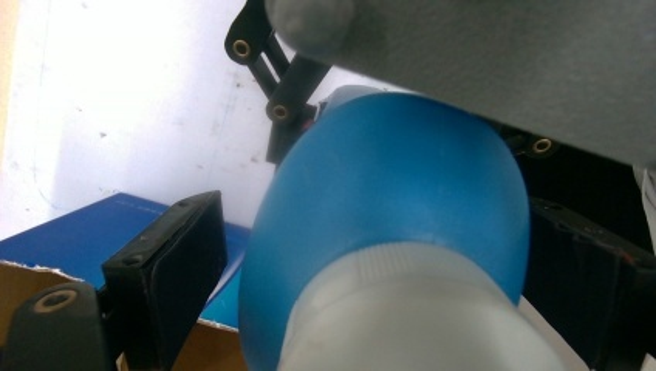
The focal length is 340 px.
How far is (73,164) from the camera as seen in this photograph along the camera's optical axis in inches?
13.77

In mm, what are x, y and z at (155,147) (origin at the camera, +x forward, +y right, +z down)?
(347, -180, -40)

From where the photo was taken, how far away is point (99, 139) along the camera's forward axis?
1.129ft

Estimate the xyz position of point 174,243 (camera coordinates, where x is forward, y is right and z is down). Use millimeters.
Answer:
(74, -34, 13)

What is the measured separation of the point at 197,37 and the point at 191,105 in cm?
6.5

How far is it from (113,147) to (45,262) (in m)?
0.163

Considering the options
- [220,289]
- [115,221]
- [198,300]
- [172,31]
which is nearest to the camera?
[198,300]

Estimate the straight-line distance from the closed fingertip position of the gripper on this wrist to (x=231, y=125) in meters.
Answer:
0.264

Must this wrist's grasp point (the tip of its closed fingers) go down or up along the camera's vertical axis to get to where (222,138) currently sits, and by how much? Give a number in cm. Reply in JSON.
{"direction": "up", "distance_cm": 5.7}

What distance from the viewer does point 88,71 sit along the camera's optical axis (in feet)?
1.075

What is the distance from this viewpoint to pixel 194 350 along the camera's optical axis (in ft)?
1.008

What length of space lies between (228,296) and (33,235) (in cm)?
14.6

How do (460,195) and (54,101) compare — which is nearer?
(460,195)

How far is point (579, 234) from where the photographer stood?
0.234ft

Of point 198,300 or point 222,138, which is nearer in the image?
point 198,300

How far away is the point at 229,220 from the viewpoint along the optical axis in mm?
369

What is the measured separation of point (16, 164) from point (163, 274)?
1.334ft

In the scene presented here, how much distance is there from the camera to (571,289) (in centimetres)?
7.3

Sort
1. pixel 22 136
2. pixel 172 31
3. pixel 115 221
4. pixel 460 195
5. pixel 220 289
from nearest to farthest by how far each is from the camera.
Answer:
pixel 460 195, pixel 220 289, pixel 115 221, pixel 172 31, pixel 22 136

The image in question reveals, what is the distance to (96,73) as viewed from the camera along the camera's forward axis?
328mm

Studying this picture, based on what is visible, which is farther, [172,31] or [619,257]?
[172,31]

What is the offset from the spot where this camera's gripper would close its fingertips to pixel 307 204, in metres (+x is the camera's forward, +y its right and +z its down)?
(-0.049, -0.014, -0.004)

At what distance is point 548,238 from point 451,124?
0.037 m

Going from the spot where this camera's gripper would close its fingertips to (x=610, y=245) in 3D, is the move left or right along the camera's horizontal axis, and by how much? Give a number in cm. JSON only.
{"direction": "right", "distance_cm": 4.7}

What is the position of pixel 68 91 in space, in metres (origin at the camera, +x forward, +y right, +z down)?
(0.332, -0.259, -0.094)

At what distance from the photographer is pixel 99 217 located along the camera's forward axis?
0.966 feet

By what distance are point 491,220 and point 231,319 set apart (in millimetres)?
202
